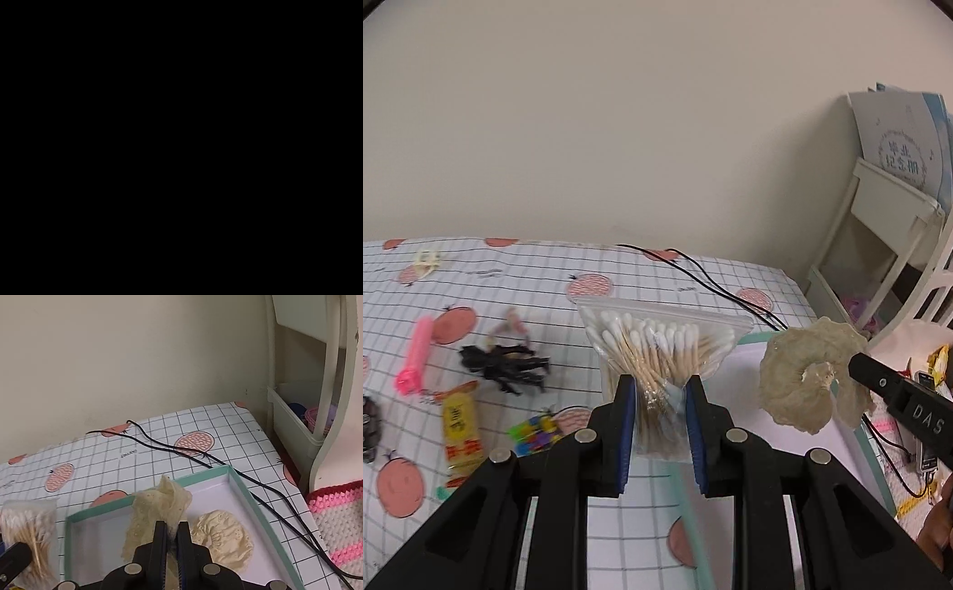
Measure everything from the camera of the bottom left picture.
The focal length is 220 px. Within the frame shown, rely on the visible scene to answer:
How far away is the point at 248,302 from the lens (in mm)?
364

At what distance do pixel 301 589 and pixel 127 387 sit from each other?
0.465 meters

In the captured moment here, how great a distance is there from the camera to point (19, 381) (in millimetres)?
389

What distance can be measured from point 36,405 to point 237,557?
0.524 m

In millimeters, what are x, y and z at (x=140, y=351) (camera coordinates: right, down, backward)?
(-82, -191, -413)

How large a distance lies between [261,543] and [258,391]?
38.8 cm

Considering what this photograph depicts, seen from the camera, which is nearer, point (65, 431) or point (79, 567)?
point (79, 567)

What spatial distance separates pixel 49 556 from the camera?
0.414 ft

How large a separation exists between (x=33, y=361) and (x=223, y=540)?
1.639ft

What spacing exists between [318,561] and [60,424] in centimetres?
57.5

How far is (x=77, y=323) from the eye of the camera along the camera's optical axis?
1.152ft

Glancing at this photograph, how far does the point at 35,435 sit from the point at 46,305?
0.337m

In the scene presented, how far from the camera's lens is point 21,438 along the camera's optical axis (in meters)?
0.469

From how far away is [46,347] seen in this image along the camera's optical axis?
36.4cm

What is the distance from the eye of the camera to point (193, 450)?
34.3cm

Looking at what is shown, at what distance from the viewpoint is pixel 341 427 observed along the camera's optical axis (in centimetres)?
17.8

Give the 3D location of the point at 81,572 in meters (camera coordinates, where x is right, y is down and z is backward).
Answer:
(-0.113, 0.144, -0.190)

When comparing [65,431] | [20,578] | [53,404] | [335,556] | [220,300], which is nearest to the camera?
[20,578]

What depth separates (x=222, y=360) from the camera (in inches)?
17.40

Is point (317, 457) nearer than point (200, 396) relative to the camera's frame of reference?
Yes

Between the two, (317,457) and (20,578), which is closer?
(20,578)

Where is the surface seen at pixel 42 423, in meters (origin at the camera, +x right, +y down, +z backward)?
(-0.351, -0.059, -0.461)

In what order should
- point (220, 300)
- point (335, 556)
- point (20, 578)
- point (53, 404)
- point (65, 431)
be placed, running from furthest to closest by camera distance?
point (65, 431) → point (53, 404) → point (220, 300) → point (335, 556) → point (20, 578)
